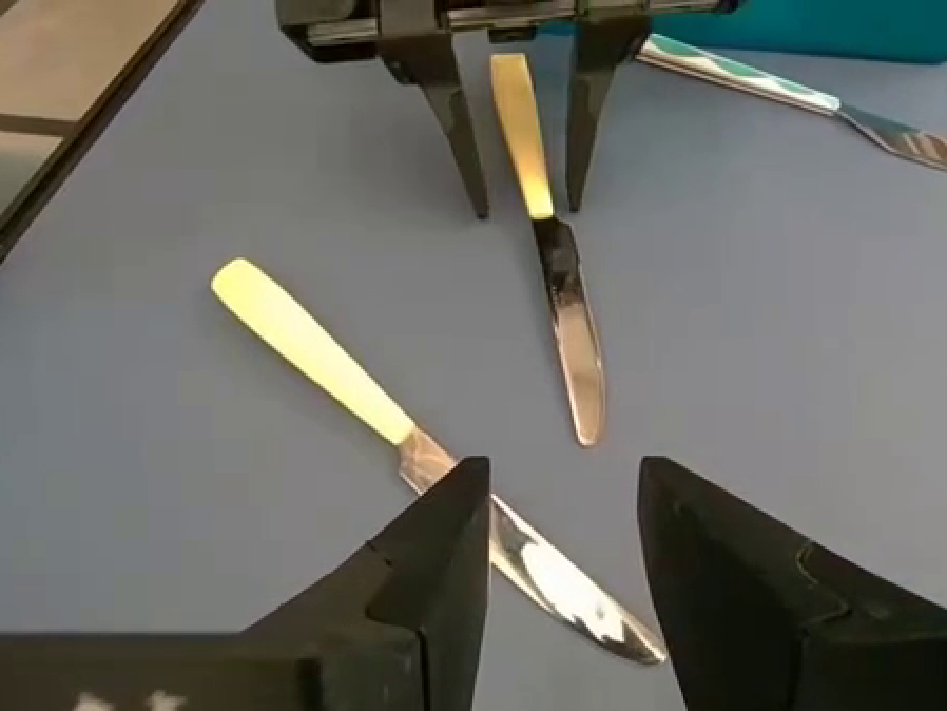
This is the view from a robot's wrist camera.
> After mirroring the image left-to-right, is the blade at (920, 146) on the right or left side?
left
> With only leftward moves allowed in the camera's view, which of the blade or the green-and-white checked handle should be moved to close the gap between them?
the blade
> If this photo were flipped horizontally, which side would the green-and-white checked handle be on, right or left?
left
